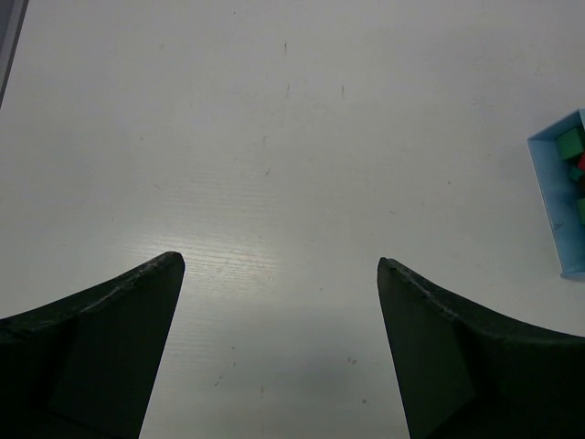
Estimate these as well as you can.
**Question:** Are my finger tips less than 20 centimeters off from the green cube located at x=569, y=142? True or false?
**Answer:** false

